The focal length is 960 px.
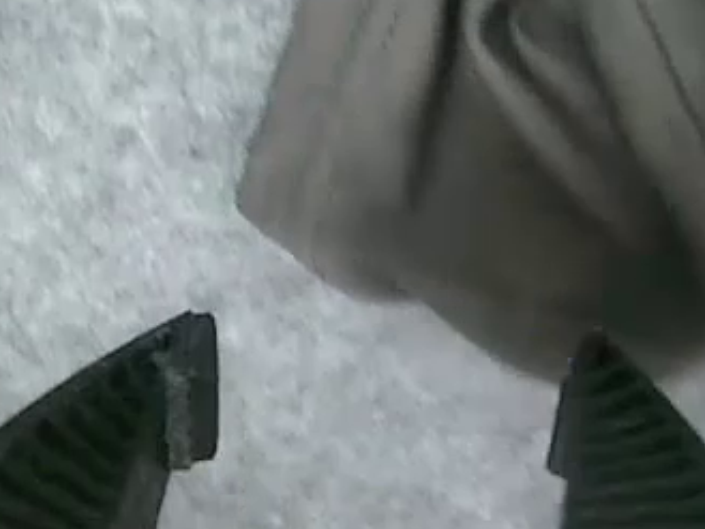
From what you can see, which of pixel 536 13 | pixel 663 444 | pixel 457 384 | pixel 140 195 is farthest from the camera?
pixel 457 384

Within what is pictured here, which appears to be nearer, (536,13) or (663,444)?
(663,444)

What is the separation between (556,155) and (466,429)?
2.70 inches

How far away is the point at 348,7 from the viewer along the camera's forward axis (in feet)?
0.537

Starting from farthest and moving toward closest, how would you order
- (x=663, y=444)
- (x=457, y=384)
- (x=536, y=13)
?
(x=457, y=384) > (x=536, y=13) > (x=663, y=444)

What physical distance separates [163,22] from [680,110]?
0.276ft

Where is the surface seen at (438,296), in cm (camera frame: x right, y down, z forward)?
(1.5, 0.6, 17.2)

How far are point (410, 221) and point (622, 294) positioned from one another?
37 millimetres

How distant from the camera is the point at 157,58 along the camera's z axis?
0.539 ft

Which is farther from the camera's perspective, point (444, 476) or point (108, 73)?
point (444, 476)

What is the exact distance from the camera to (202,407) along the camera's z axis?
0.121 m

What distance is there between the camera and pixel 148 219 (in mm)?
177

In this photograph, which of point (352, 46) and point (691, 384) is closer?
point (352, 46)

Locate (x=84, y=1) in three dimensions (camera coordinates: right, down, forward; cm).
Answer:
(-4.6, -4.5, 15.9)

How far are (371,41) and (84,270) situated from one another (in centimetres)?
6.9

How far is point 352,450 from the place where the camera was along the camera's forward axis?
7.99 inches

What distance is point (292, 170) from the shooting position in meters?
0.175

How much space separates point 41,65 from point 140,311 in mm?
51

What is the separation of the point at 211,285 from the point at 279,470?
0.044m

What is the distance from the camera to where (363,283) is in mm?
183

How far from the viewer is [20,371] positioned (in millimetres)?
189

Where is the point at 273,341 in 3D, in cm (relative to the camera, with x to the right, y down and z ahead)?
(-1.6, 1.5, 19.0)

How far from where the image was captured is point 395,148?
17.0 cm
